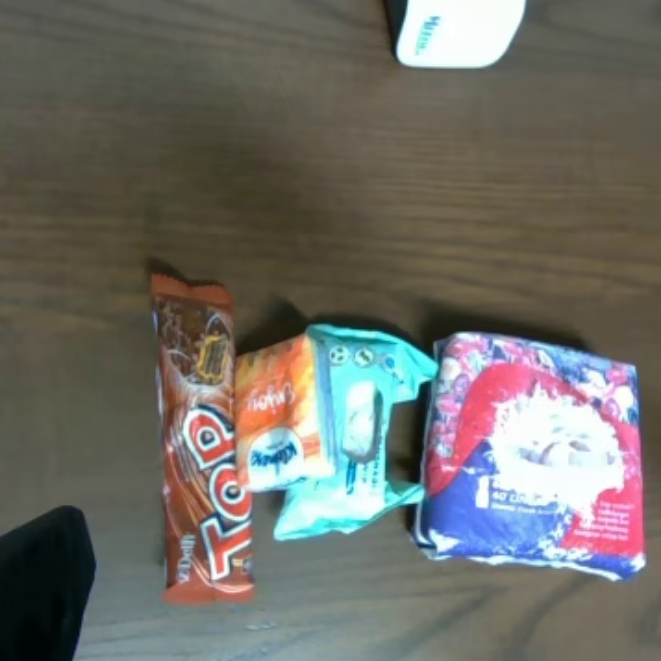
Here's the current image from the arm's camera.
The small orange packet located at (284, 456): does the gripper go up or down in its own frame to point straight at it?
down

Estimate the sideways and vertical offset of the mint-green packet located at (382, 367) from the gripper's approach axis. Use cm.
0.1 centimetres right; 9.9 centimetres down

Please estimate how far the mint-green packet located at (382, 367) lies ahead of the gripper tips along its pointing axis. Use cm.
23.0 centimetres

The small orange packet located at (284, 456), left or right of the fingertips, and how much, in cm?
4.9 centimetres left

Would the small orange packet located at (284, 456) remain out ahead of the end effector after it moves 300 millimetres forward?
no

